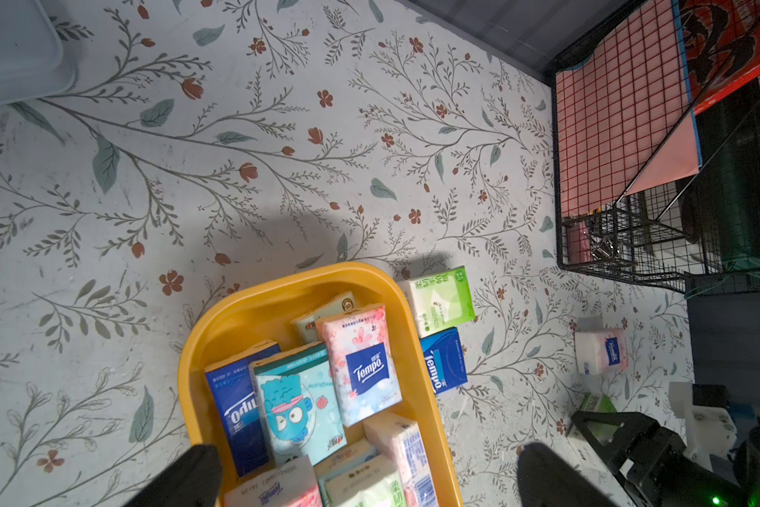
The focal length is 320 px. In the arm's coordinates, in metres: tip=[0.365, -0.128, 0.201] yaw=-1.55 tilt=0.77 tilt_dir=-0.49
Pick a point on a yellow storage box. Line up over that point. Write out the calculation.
Yellow storage box: pixel (254, 295)
Spot straight below the gripper: (282, 397)
Offset right in the picture ~ -0.021 m
Offset up in the picture ~ 0.060 m
Picture right, in the arm's axes = (cos(yaw), sin(yaw)) = (cos(-1.55), sin(-1.55)) = (0.021, -1.000)
Picture up, in the arm's axes = (-sin(yaw), cos(yaw)) = (1.000, 0.021)
Move = offset right * picture right + offset up * picture up = -0.021 * (0.021, -1.000) + 0.060 * (1.000, 0.021) = (0.060, 0.022) m
New position = tip + move = (0.365, -0.128) + (0.060, 0.022) = (0.425, -0.106) m
Length of the move = sqrt(0.060**2 + 0.022**2) = 0.064 m
Lined up already (within 0.02 m)? 0.064 >= 0.02, so no
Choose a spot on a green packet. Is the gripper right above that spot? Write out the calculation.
Green packet: pixel (442, 299)
Spot straight below the gripper: (282, 397)
Offset right in the picture ~ 0.153 m
Offset up in the picture ~ 0.070 m
Picture right, in the arm's axes = (cos(yaw), sin(yaw)) = (cos(-1.55), sin(-1.55)) = (0.021, -1.000)
Picture up, in the arm's axes = (-sin(yaw), cos(yaw)) = (1.000, 0.021)
Move = offset right * picture right + offset up * picture up = 0.153 * (0.021, -1.000) + 0.070 * (1.000, 0.021) = (0.073, -0.152) m
New position = tip + move = (0.365, -0.128) + (0.073, -0.152) = (0.438, -0.280) m
Length of the move = sqrt(0.073**2 + (-0.152)**2) = 0.169 m
Lined up (within 0.02 m)? 0.169 >= 0.02, so no
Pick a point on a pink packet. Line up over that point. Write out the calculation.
Pink packet: pixel (603, 351)
Spot straight below the gripper: (282, 397)
Offset right in the picture ~ 0.411 m
Offset up in the picture ~ 0.021 m
Picture right, in the arm's axes = (cos(yaw), sin(yaw)) = (cos(-1.55), sin(-1.55)) = (0.021, -1.000)
Picture up, in the arm's axes = (-sin(yaw), cos(yaw)) = (1.000, 0.021)
Move = offset right * picture right + offset up * picture up = 0.411 * (0.021, -1.000) + 0.021 * (1.000, 0.021) = (0.030, -0.411) m
New position = tip + move = (0.365, -0.128) + (0.030, -0.411) = (0.395, -0.539) m
Length of the move = sqrt(0.030**2 + (-0.411)**2) = 0.412 m
Lined up already (within 0.02 m)? 0.412 >= 0.02, so no
